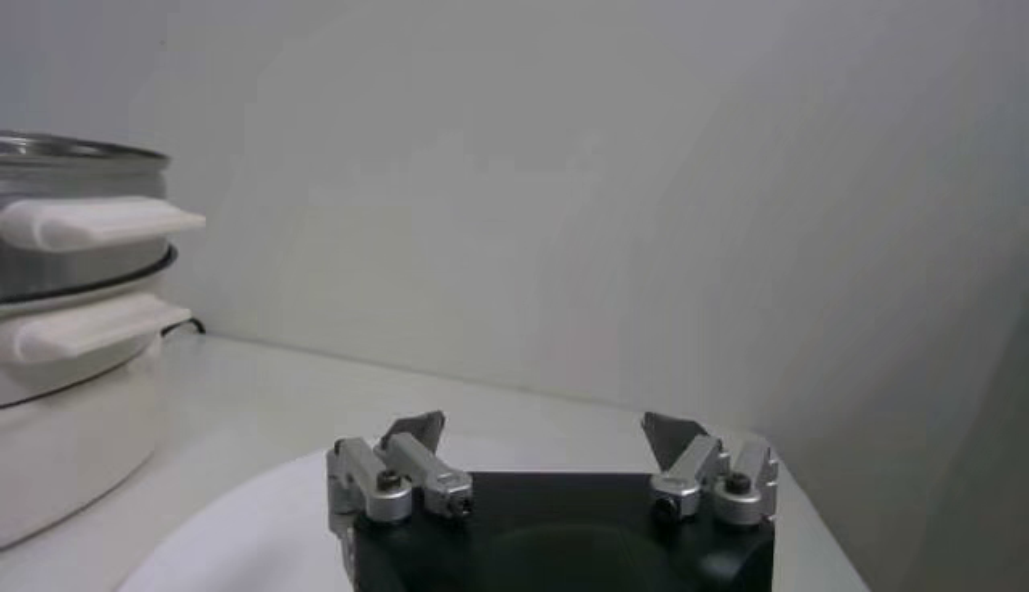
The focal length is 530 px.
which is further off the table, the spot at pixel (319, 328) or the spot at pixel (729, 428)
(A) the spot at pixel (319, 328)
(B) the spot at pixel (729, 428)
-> A
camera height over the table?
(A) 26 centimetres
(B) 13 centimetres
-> A
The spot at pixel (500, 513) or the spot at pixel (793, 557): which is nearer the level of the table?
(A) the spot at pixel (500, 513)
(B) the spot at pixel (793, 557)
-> B
